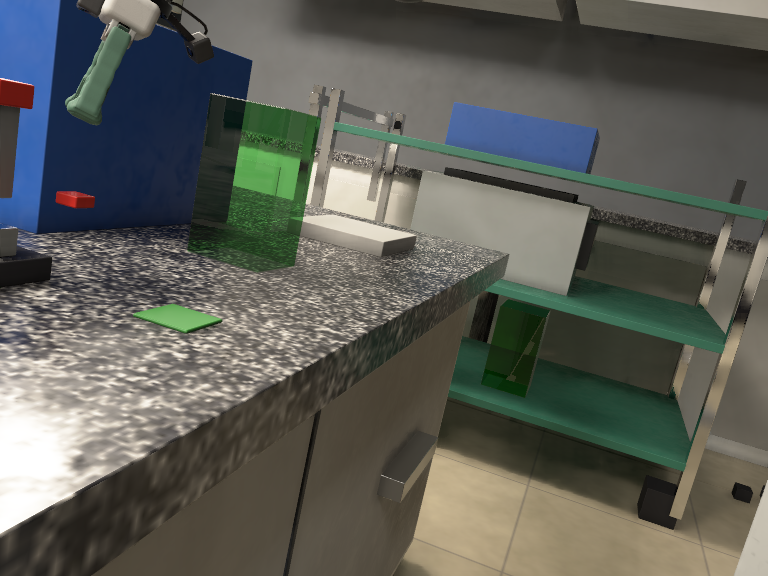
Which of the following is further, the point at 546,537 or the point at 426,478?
the point at 546,537

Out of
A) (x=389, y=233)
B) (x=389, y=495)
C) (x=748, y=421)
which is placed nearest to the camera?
(x=389, y=495)

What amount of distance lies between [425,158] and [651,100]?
1.35 metres

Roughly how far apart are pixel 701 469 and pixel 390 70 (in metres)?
2.87

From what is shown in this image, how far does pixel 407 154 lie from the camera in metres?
4.28

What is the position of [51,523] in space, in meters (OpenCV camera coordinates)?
(-0.161, 0.114, 0.323)

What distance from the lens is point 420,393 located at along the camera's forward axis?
4.359 feet

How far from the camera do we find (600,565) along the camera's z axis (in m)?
2.02

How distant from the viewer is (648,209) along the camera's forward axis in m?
3.86

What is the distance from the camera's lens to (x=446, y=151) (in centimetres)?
241.2

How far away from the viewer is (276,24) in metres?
4.45

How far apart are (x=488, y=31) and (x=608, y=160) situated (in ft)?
3.46

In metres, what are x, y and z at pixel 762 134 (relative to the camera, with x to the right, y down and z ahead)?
(2.050, -0.831, 3.624)

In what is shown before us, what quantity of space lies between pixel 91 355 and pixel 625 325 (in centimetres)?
206.7

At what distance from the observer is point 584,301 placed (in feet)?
8.13

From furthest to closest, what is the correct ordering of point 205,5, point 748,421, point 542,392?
1. point 205,5
2. point 748,421
3. point 542,392

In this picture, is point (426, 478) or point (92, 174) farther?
point (426, 478)

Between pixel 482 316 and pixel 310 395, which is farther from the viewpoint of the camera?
pixel 482 316

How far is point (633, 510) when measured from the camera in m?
2.42

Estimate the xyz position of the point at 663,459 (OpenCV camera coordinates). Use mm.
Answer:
(964, 591, 2307)

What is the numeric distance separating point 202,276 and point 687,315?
233.6 centimetres

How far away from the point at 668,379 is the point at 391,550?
2209 millimetres

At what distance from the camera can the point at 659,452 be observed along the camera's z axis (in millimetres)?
2339
